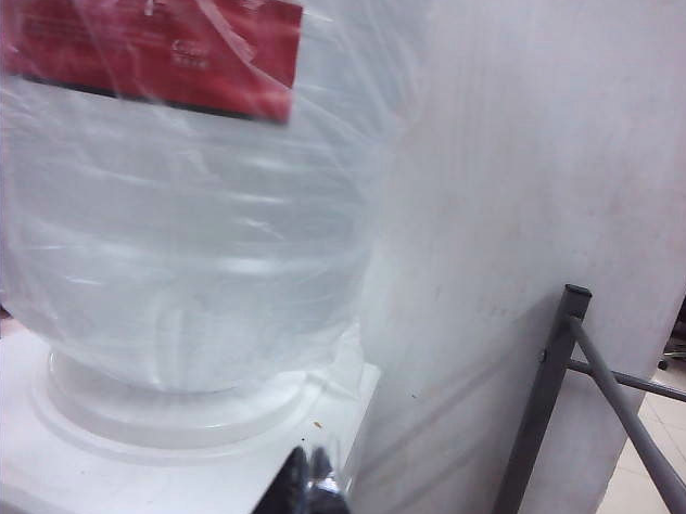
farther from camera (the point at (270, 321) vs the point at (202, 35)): point at (270, 321)
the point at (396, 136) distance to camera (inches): 12.1
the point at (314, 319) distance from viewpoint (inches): 12.4
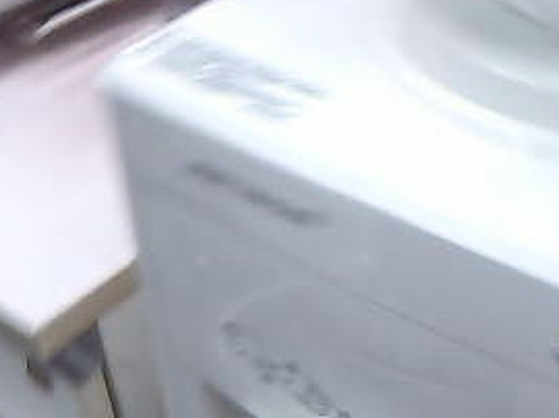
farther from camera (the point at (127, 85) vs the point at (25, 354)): point at (25, 354)
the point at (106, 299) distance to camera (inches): 23.2
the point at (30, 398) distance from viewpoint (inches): 26.1
